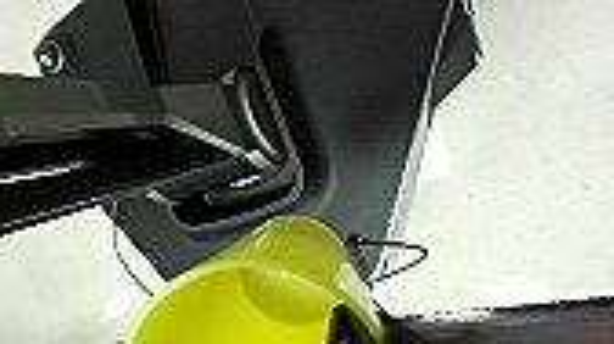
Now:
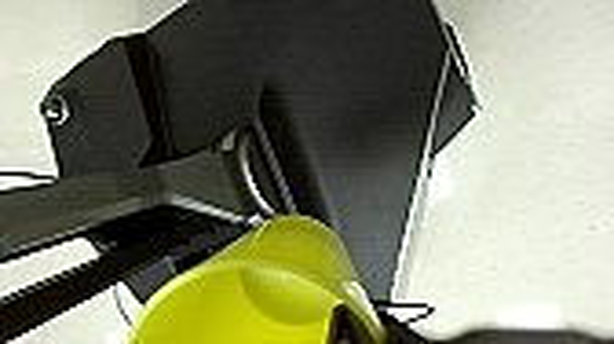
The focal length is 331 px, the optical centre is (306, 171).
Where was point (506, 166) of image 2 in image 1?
[504, 126]
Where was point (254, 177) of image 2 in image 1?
[254, 114]
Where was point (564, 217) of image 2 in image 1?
[559, 177]
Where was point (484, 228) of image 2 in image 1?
[479, 188]
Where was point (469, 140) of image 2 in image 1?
[469, 100]
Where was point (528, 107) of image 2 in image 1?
[530, 66]
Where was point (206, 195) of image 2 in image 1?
[206, 122]
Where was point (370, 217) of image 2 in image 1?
[369, 158]
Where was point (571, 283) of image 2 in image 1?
[561, 242]
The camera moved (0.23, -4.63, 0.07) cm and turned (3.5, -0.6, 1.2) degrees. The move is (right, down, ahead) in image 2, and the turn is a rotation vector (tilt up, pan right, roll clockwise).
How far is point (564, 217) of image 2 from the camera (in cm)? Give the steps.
Match in image 1: (559, 177)
Lens distortion: small
Without the rotation = (559, 177) rotated by (-3.5, 0.6, -1.2) degrees = (565, 192)
Shift in y = 192 - 217 = -25 px
Pixels from centre = 192 - 171 = 21 px
Depth = (focal length · move down - pixels from centre · move ahead) / shift = (331 · (-4.63) - 21 · 0.07) / (-25) = (-1532.53 - 1.47) / (-25) = -1534 / (-25) = 61.4 cm
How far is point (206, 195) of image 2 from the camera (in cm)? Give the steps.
Match in image 1: (206, 122)
Lens distortion: small
Without the rotation = (206, 122) rotated by (-3.5, 0.6, -1.2) degrees = (210, 145)
Shift in y = 145 - 195 = -50 px
Pixels from centre = 145 - 171 = -26 px
Depth = (focal length · move down - pixels from centre · move ahead) / shift = (331 · (-4.63) - (-26) · 0.07) / (-50) = (-1532.53 - (-1.82)) / (-50) = -1530.71 / (-50) = 30.6 cm
